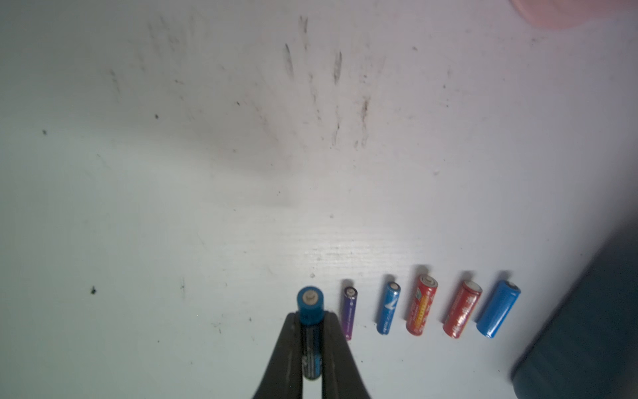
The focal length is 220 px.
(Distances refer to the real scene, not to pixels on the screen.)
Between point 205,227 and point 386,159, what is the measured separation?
117mm

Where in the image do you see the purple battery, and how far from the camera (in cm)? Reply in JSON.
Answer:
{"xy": [349, 313], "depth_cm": 16.5}

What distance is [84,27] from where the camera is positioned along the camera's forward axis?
97 millimetres

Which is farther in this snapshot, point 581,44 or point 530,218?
point 530,218

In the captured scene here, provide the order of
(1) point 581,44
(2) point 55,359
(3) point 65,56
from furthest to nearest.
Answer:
(2) point 55,359 → (1) point 581,44 → (3) point 65,56

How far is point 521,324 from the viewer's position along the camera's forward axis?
21.4 cm

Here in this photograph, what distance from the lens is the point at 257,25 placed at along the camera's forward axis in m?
0.105

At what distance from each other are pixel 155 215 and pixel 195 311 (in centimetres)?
7.2

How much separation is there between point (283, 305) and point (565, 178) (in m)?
0.221

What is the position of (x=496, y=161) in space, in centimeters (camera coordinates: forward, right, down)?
(14.7, 11.9, -2.2)

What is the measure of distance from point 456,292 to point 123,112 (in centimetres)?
25.2

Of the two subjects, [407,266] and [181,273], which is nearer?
[181,273]

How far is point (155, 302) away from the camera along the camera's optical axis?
0.151 meters

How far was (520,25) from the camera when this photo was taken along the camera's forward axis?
119mm

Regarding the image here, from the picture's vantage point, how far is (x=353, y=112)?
4.88 inches

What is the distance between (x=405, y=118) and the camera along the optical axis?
12.9 centimetres

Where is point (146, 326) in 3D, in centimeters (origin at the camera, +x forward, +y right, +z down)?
(15.7, -12.0, 8.5)

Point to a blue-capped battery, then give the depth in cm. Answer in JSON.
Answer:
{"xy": [311, 303], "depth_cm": 7.9}

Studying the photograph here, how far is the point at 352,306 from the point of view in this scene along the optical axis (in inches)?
6.42
